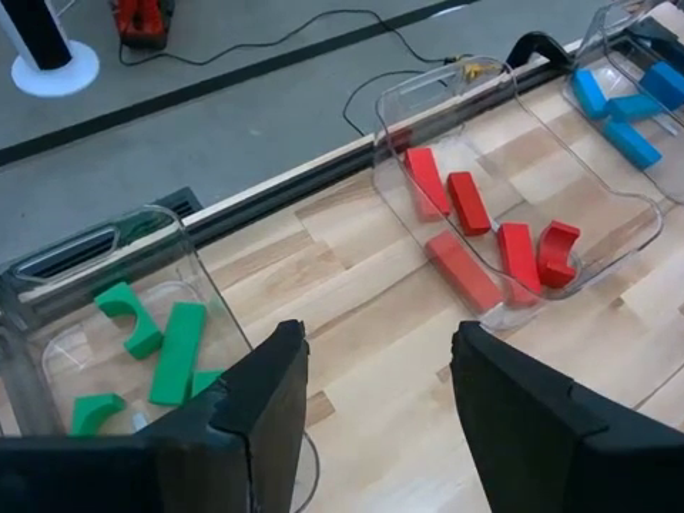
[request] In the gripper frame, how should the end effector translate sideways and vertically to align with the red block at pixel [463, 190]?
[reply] right 12.6 centimetres, down 4.5 centimetres
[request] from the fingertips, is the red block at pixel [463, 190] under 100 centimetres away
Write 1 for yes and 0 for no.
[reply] 1
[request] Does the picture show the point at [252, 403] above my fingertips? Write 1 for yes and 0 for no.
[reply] 0
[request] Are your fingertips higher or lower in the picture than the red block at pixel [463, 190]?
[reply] lower
